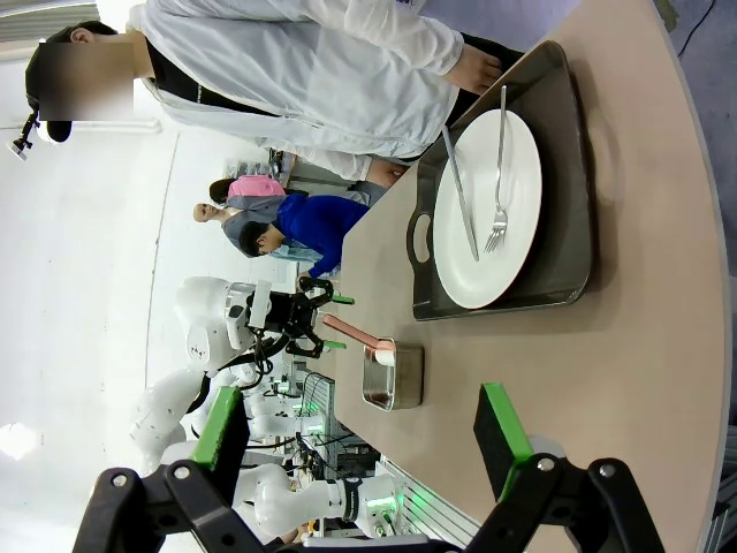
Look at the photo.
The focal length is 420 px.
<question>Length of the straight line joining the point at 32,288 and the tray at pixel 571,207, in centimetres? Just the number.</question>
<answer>560</answer>
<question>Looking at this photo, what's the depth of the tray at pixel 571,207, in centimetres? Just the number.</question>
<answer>38</answer>
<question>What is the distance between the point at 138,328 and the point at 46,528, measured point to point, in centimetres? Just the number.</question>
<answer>315</answer>
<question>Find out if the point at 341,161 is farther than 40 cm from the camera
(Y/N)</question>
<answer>Y</answer>
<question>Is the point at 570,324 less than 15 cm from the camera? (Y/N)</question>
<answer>N</answer>
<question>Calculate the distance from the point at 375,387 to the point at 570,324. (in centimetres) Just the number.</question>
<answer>52</answer>
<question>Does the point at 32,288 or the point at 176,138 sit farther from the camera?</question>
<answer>point at 176,138</answer>
